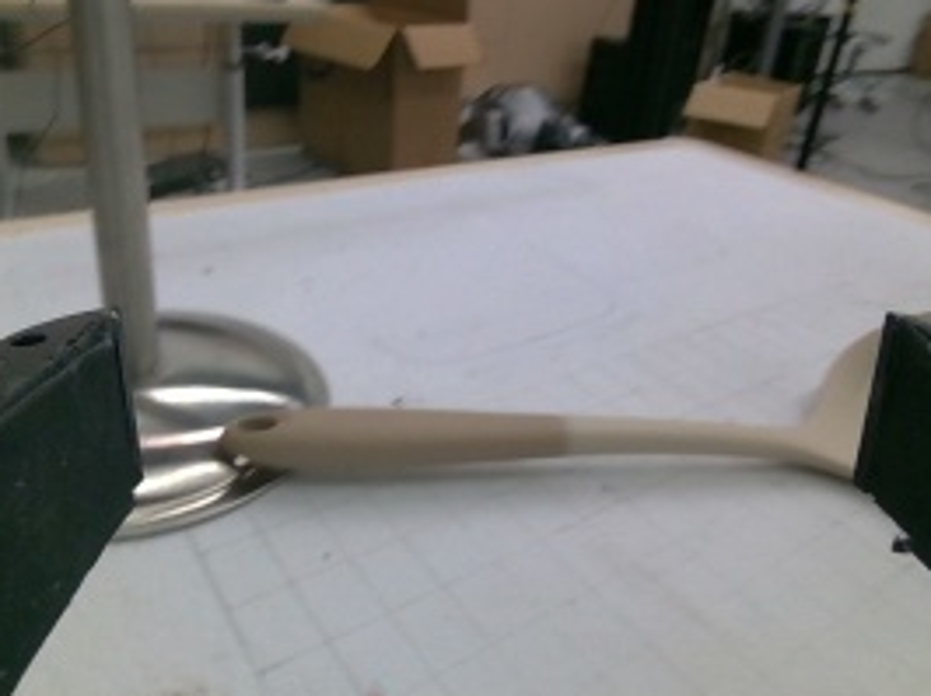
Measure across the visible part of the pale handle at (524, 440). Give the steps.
True span: about 21.6 cm
Edges: (222, 440), (796, 440)
Span in pixels = 796 - 222 = 574 px
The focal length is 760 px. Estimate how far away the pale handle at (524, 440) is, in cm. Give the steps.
Distance = focal length * true span / span in pixels = 760 * 21.6 / 574 = 28.6 cm
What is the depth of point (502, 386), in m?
0.33
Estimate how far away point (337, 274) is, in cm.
41.8
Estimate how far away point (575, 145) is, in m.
2.59
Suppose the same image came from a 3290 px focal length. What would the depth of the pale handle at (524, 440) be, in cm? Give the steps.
Distance = focal length * true span / span in pixels = 3290 * 21.6 / 574 = 123.8 cm
